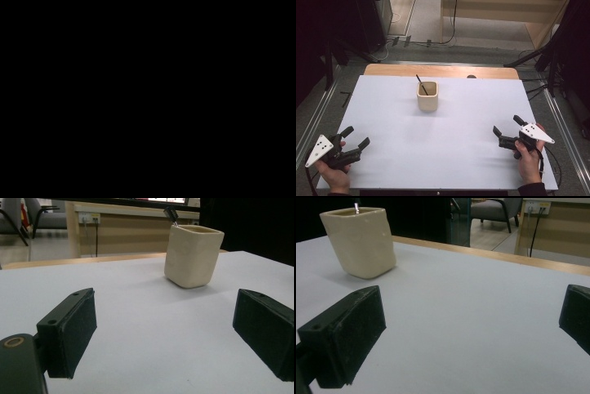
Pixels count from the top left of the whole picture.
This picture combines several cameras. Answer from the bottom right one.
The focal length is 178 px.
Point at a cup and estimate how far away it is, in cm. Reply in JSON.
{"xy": [360, 242], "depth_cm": 27.9}
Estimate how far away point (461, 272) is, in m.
0.34
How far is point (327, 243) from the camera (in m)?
0.51
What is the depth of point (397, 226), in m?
1.49
